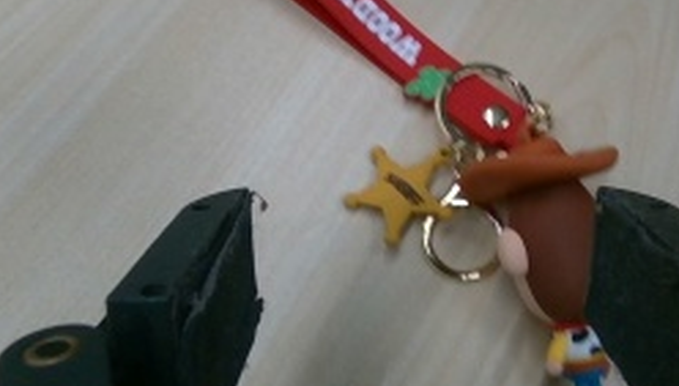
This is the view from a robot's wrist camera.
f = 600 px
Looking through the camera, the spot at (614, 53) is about 0.184 m away.
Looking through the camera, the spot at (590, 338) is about 0.136 m away.
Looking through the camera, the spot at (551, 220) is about 0.135 m away.
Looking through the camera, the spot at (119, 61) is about 0.179 m away.
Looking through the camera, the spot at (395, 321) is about 0.153 m away.
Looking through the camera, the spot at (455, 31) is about 0.186 m away.
